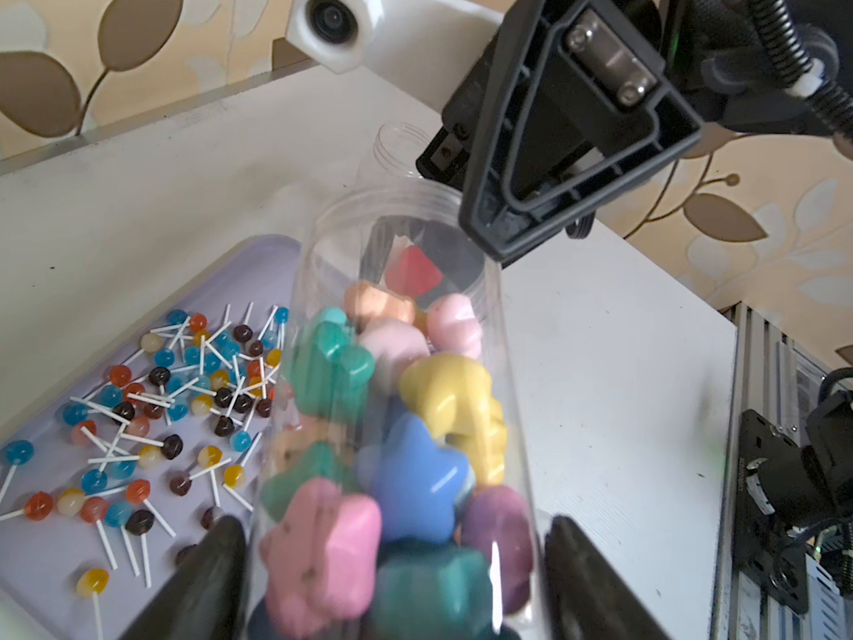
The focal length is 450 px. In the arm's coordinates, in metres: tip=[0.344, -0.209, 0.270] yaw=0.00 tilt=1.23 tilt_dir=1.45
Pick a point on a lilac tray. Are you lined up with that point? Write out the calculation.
Lilac tray: at (31, 557)
Going straight down, the gripper lands at: (397, 540)
Gap right in the image ≈ -0.145 m
Gap up in the image ≈ 0.041 m (as if seen from straight overhead; perspective puts the point's pixel below the landing spot)
Image right, in the arm's axes = (cos(yaw), sin(yaw)) = (cos(0.00), sin(0.00)) = (1.000, 0.000)
Image up, in the arm's axes = (-sin(yaw), cos(yaw)) = (0.000, 1.000)
Move = gap right × image right + gap up × image up = -0.145 × (1.000, 0.000) + 0.041 × (0.000, 1.000) = (-0.145, 0.041) m
Target = tip + move = (0.344, -0.209) + (-0.145, 0.041) = (0.199, -0.168) m
Distance to move = √((-0.145)² + 0.041²) = 0.151 m
Lined up (within 0.02 m)? 0.151 ≥ 0.02, so no
